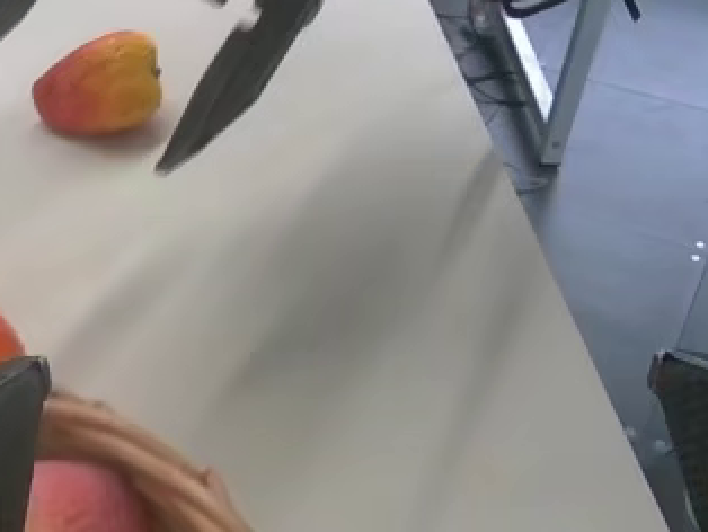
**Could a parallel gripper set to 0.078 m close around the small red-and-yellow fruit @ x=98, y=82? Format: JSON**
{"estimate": true}

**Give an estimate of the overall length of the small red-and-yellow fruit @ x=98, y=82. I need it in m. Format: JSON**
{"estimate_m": 0.069}

